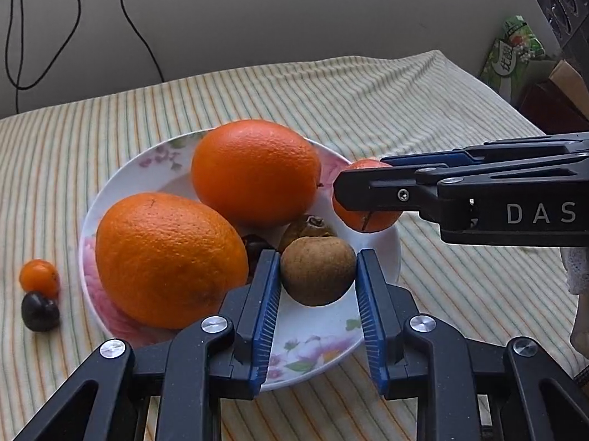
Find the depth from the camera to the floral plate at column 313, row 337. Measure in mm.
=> 143 mm
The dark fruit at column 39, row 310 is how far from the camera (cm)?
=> 12.4 cm
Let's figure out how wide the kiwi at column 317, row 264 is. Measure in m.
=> 0.025 m
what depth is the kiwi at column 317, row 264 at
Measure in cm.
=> 10.6 cm
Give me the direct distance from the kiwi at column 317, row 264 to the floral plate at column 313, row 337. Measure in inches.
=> 2.4 in
